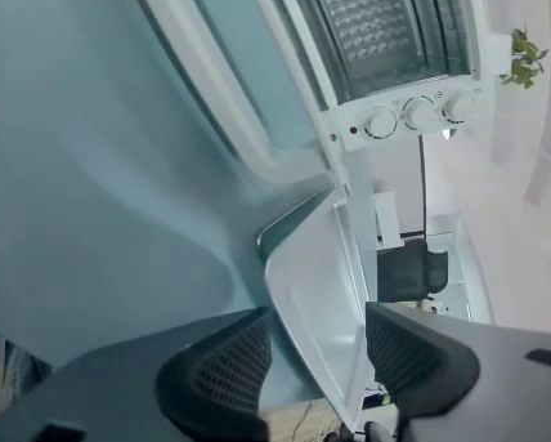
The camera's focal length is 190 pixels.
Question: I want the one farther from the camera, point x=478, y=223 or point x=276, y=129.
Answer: point x=478, y=223

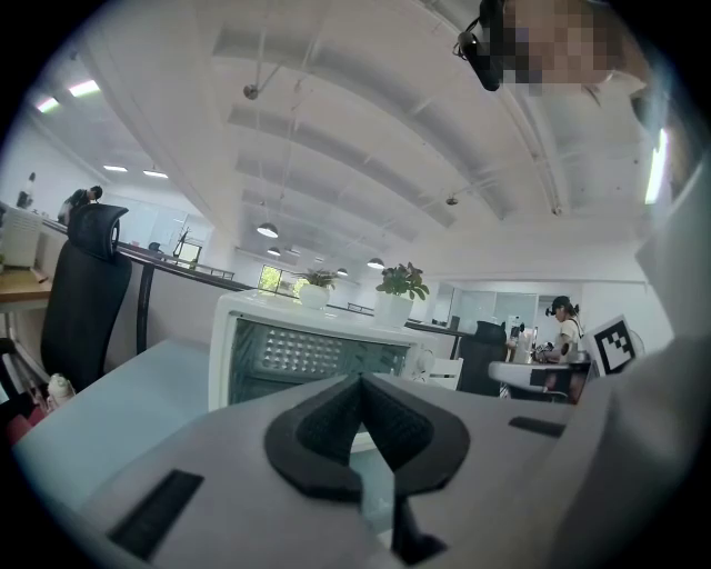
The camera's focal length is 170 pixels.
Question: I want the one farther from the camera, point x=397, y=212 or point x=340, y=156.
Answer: point x=397, y=212

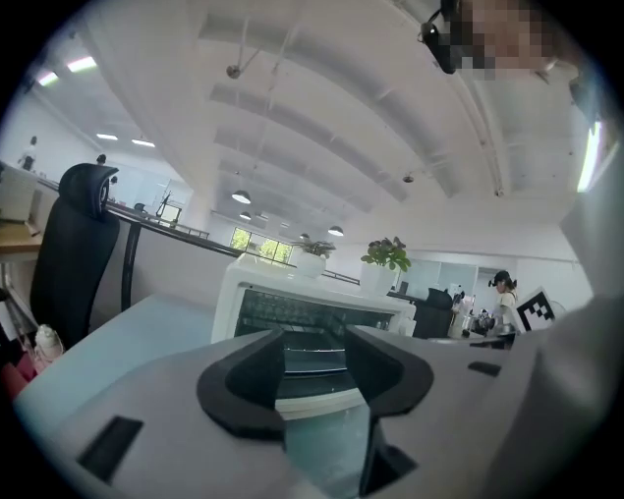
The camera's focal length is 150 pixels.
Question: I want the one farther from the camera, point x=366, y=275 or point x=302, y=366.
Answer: point x=366, y=275

